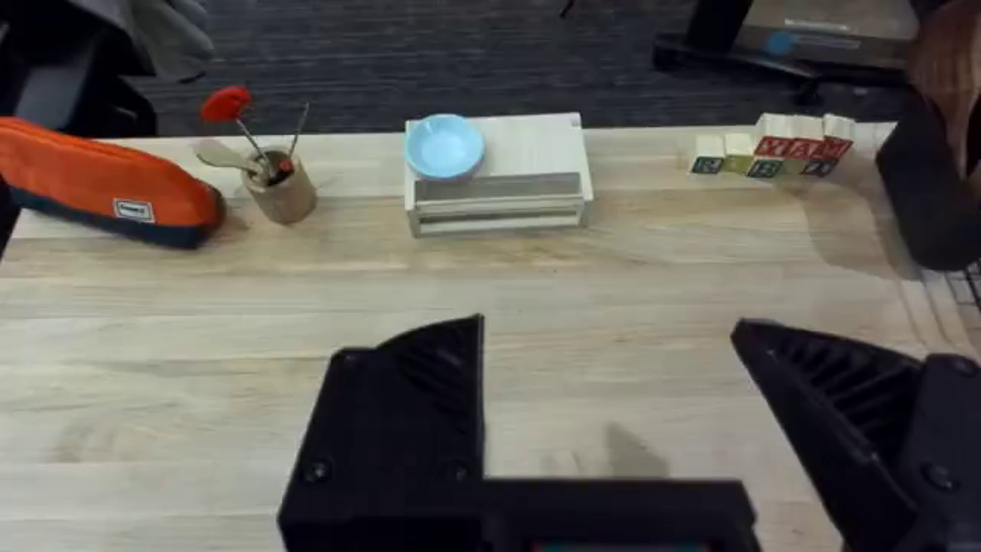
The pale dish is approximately 80 millimetres in width.
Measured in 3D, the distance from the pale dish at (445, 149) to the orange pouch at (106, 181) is 328 millimetres.
